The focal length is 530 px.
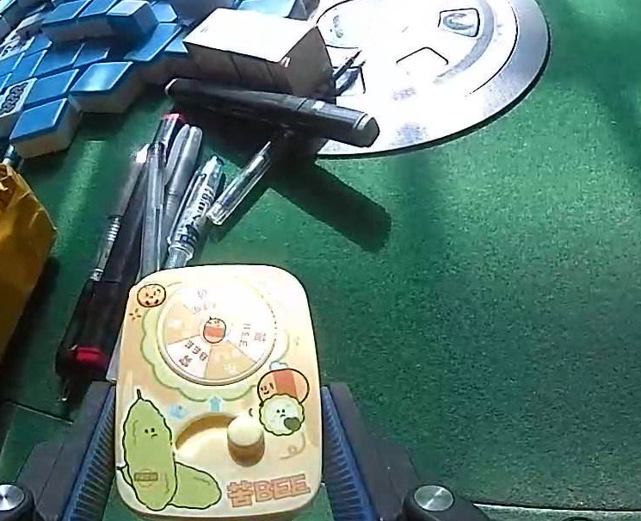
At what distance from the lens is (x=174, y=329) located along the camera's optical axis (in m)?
0.117

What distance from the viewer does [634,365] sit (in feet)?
0.551

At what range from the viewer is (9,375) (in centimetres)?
21.7

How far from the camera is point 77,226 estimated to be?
10.34 inches

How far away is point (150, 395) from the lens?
0.108m

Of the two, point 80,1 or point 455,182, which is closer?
point 455,182

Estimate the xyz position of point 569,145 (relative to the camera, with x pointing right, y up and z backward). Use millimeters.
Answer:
(120, 53, -227)

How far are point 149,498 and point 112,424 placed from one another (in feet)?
0.059

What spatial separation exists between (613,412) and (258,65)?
8.77 inches

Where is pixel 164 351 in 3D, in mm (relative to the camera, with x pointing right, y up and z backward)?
(-35, -21, -114)

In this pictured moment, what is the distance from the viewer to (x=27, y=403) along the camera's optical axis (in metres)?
0.206

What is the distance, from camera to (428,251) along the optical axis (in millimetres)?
212

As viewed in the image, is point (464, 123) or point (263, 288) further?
point (464, 123)

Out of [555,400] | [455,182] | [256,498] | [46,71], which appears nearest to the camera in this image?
[256,498]

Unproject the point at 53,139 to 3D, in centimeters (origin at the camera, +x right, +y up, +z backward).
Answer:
(-16.6, 7.8, -29.9)

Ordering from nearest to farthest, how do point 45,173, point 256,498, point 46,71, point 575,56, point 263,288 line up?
point 256,498, point 263,288, point 575,56, point 45,173, point 46,71

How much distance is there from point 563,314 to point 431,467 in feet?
0.246

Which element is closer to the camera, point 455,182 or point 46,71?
point 455,182

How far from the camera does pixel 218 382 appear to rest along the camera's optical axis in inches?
4.37

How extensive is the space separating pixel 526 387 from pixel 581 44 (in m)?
0.206

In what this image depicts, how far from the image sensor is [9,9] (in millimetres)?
410

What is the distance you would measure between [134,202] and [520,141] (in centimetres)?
18.8

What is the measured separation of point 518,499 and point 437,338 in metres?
0.066
